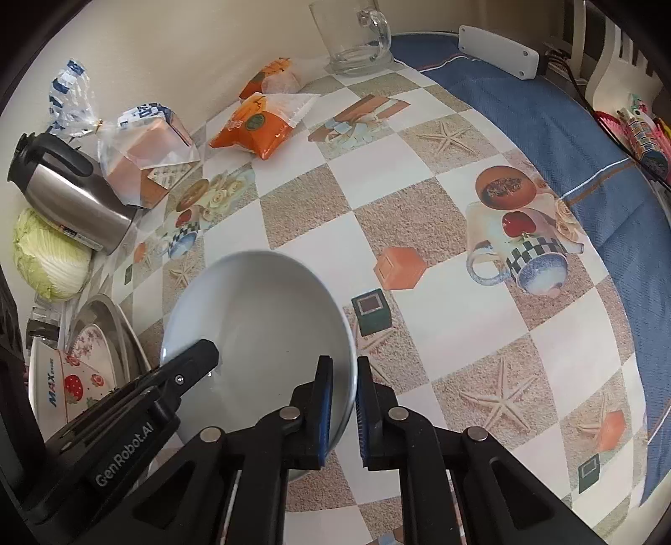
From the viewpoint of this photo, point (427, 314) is 0.141m away.
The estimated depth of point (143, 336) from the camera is 0.209m.
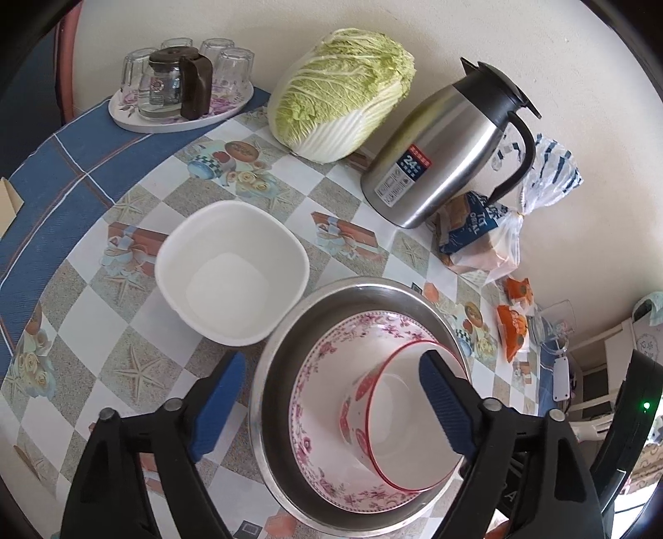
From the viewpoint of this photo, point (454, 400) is 0.079m away.
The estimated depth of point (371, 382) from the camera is 0.147m.
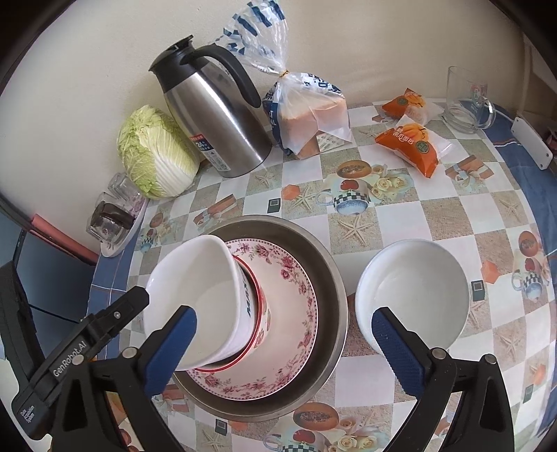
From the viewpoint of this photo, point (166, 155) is 0.331m away.
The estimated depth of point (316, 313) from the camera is 0.184m.
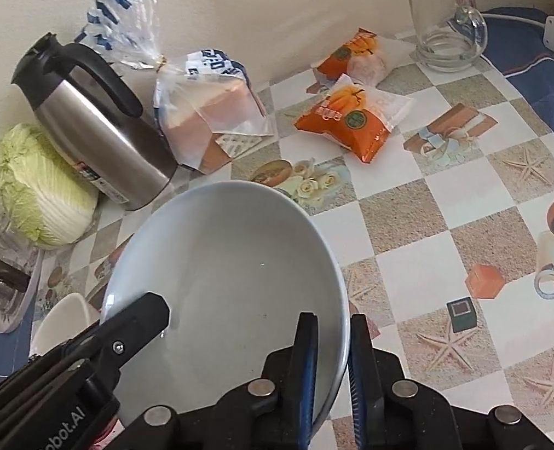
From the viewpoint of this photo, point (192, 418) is 0.072m away.
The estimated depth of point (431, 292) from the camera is 0.235m.
